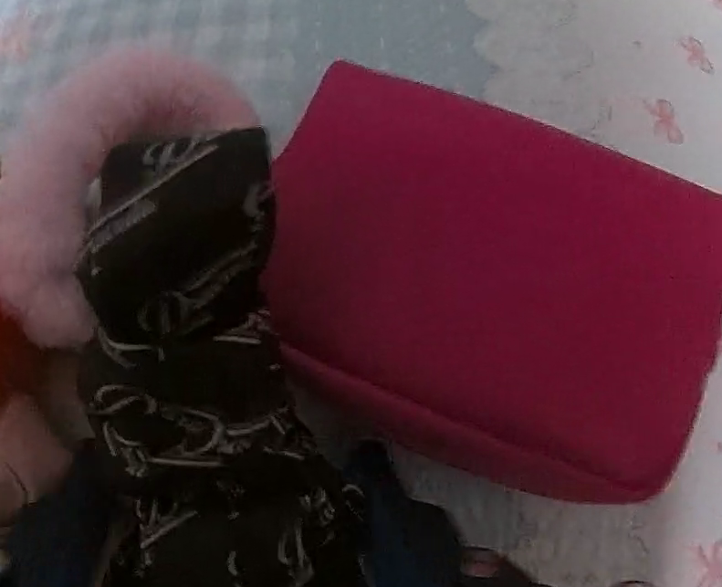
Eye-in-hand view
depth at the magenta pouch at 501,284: 82 mm.
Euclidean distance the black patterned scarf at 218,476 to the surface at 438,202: 54 mm.
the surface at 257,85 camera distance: 138 mm.
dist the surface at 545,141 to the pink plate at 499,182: No pink plate in view.
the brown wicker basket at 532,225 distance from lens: Not visible.
